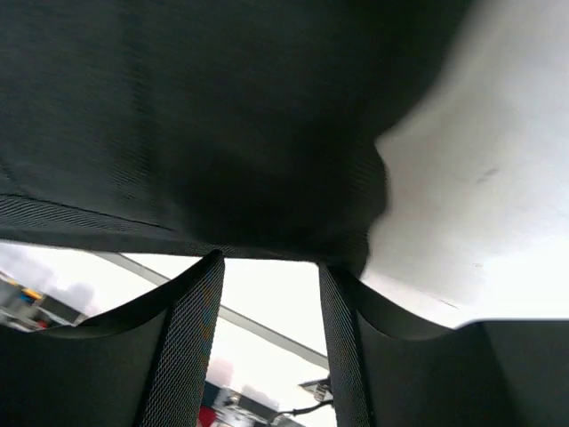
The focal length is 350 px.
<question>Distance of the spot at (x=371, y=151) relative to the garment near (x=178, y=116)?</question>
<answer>Around 6 cm.</answer>
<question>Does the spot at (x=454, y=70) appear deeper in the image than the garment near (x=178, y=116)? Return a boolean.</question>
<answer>False</answer>
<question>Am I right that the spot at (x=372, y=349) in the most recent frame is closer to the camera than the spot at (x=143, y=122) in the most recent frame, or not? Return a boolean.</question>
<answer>True</answer>
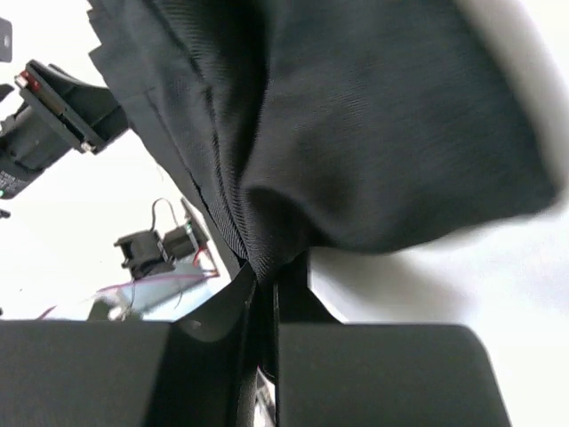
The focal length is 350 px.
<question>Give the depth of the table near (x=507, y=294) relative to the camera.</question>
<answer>Around 8 cm.</answer>
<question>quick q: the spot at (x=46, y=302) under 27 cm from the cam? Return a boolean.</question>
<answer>False</answer>
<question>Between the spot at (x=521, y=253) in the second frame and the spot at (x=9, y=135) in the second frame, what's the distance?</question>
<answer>Around 44 cm.</answer>
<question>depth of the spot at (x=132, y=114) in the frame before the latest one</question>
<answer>Around 11 cm.</answer>
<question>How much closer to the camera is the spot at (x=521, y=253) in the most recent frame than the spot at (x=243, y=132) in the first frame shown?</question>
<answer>3 cm.</answer>
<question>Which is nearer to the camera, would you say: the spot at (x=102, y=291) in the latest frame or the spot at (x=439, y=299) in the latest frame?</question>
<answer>The spot at (x=439, y=299) in the latest frame.</answer>
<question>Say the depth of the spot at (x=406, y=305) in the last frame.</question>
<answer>Around 13 cm.</answer>
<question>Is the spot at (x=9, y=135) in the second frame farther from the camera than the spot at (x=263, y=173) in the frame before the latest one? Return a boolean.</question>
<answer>True</answer>
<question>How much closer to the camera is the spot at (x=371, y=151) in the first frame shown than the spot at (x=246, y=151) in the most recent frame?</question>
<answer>4 cm.</answer>
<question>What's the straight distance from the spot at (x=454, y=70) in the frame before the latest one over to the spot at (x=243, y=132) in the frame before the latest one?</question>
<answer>Around 6 cm.</answer>
